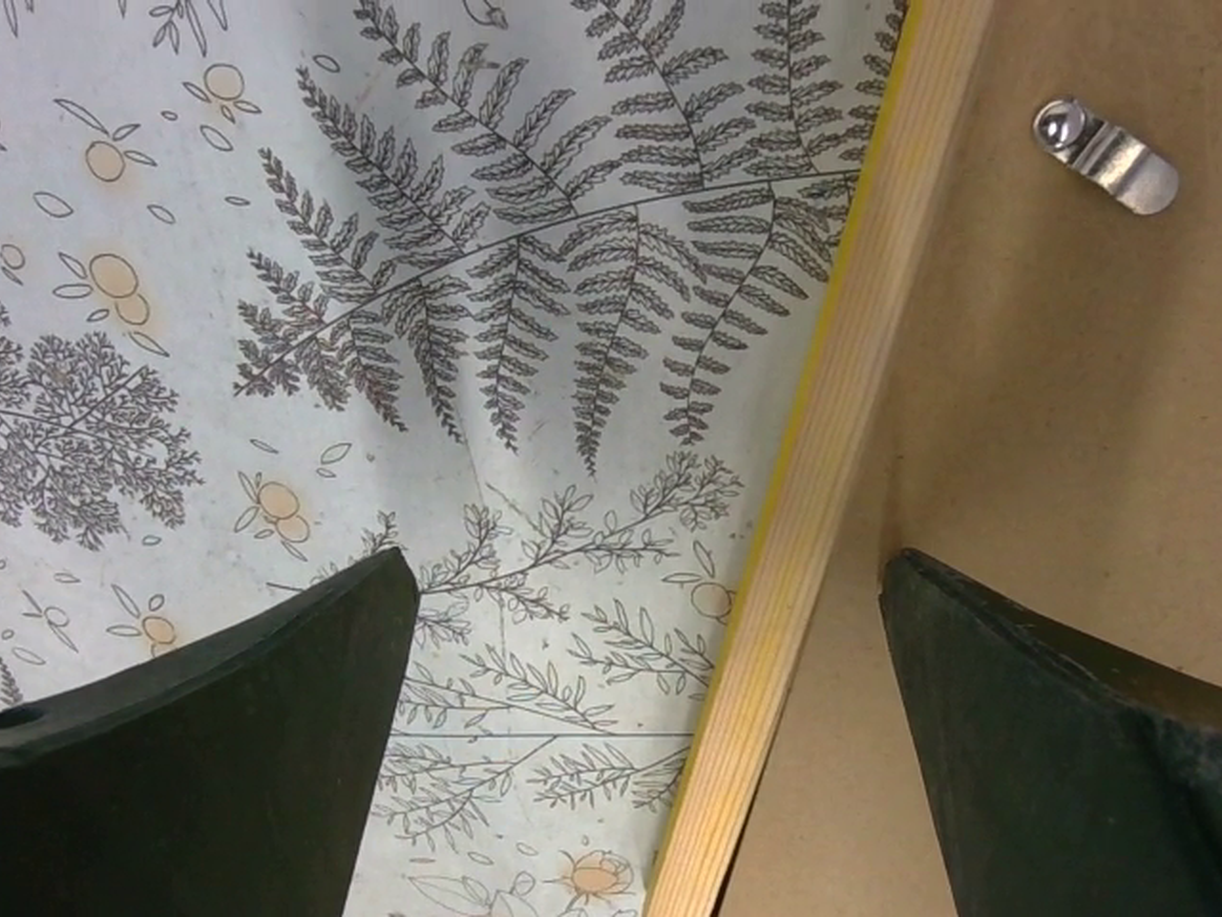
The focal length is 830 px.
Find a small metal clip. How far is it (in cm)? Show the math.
Pixel: (1085, 142)
Edges: (1042, 110), (1170, 199)
Apparent span = √((1170 - 1042)² + (199 - 110)²) = 156 px
Physical span ≈ 2.4 cm
Distance from the camera = focal length × physical span / apparent span = 830 × 2.4 / 156 = 12.8 cm
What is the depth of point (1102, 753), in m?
0.08
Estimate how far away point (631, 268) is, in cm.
15.9
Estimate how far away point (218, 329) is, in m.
0.18
